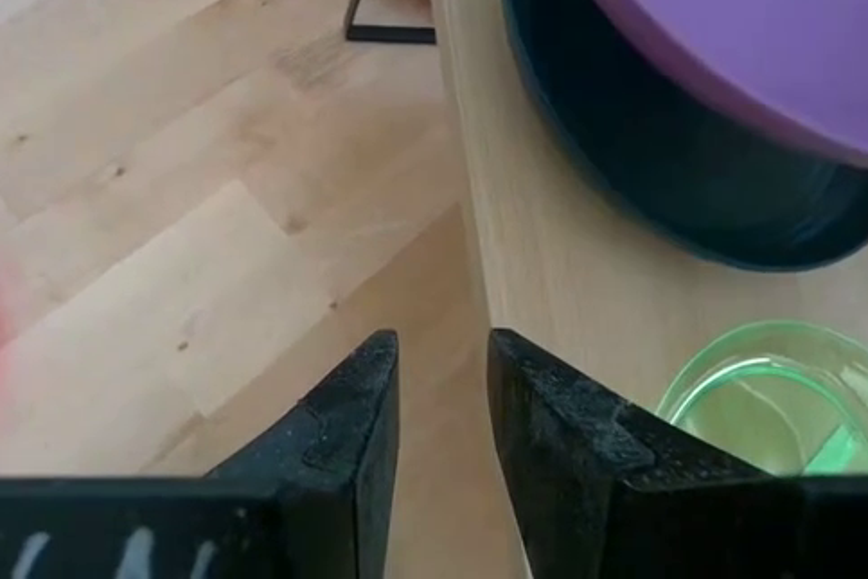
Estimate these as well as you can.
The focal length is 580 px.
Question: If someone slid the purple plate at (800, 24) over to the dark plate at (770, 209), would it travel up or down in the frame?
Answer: Down

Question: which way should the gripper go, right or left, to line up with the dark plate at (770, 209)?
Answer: Right

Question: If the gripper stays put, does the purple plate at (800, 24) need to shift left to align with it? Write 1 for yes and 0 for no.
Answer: 1

